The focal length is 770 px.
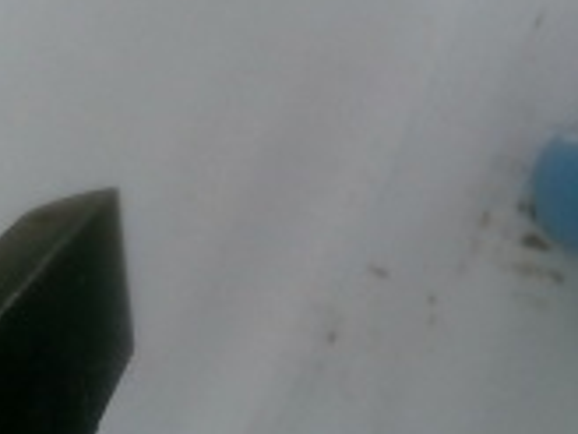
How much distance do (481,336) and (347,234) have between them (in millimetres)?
66

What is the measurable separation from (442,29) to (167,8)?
0.105 m

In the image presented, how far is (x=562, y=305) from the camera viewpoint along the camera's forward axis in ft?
0.951

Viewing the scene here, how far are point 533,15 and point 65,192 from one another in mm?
193

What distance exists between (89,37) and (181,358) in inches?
5.16

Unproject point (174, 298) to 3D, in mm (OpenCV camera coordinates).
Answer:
(-45, 32, 307)

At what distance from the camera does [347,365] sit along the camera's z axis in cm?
30.1

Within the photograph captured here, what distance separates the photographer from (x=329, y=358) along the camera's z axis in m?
0.302

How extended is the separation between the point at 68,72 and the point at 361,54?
11.4 centimetres

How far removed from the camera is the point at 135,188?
30.4cm

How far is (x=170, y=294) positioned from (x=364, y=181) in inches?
3.50

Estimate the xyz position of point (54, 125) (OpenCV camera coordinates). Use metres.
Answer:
(-0.092, -0.036, 0.306)

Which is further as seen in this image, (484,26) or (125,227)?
(125,227)

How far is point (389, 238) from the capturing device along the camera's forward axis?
0.968ft

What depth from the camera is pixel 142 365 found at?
0.311 metres

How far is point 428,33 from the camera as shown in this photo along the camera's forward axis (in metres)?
0.286

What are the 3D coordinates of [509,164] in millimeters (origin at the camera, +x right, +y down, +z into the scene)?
(84, -20, 287)

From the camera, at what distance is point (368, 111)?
29.2cm

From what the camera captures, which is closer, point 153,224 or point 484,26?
point 484,26

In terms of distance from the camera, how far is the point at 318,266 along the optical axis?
29.9cm
